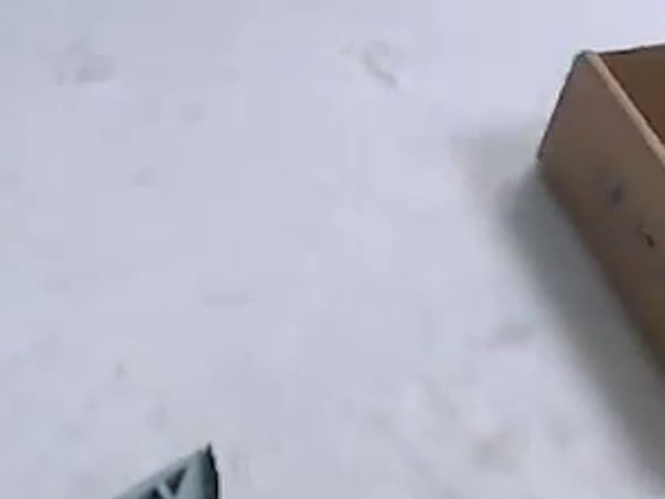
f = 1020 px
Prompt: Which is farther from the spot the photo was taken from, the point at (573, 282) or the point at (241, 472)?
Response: The point at (573, 282)

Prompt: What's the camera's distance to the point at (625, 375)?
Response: 330 mm

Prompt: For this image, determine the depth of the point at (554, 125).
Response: 376 mm

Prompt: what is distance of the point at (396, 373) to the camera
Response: 319 mm

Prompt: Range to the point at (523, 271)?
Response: 356 mm

